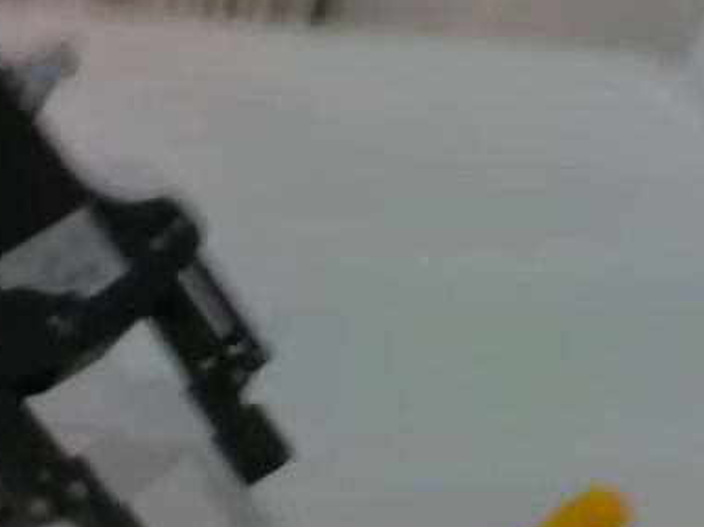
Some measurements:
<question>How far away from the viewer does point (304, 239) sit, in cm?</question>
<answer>about 43.3 cm</answer>
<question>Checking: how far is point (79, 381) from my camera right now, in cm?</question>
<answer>about 35.5 cm</answer>
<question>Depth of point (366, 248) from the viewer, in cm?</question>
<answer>about 43.6 cm</answer>
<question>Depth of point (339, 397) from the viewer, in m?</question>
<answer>about 0.373 m</answer>
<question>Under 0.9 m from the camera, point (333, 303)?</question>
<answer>yes</answer>
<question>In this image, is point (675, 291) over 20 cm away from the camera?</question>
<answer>yes</answer>
